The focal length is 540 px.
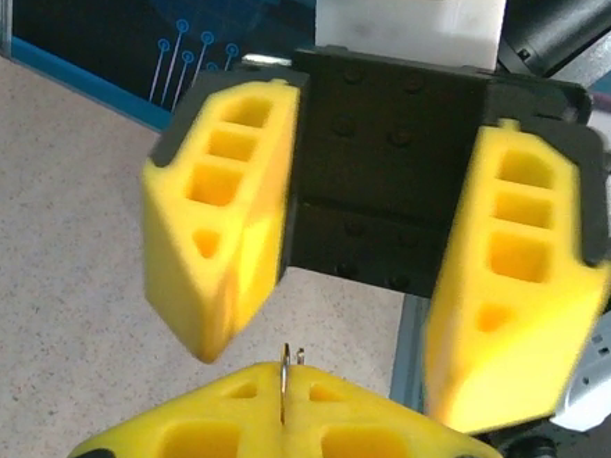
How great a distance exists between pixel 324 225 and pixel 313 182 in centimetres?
1.4

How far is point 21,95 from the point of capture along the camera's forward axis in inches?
26.49

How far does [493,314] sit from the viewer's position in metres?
0.090

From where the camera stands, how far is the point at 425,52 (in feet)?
0.490

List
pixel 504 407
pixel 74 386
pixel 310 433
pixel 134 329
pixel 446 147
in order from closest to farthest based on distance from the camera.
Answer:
pixel 310 433, pixel 504 407, pixel 446 147, pixel 74 386, pixel 134 329

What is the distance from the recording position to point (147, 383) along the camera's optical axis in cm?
49.2

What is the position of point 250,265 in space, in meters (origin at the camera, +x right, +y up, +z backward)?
(-0.011, -0.007, -0.109)

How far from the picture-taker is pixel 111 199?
618mm

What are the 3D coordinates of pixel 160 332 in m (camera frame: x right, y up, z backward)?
(-0.143, -0.101, -0.531)

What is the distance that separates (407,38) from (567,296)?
3.42 inches

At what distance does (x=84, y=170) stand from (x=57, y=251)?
5.02 inches

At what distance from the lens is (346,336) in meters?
0.617

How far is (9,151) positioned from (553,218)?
641 mm

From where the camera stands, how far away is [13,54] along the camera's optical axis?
75.7 centimetres

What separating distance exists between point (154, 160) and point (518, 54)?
0.479 feet

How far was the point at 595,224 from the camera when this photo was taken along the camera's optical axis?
0.102m

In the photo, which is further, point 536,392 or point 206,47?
point 206,47

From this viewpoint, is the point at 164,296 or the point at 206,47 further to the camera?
the point at 206,47

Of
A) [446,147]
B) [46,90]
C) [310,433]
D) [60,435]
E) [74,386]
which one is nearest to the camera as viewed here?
[310,433]

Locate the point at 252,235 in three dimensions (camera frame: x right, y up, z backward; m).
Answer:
(-0.011, -0.001, -0.106)

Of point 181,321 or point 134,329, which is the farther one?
point 134,329

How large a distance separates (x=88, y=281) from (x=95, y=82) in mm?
363

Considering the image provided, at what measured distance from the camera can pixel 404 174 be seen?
150 mm
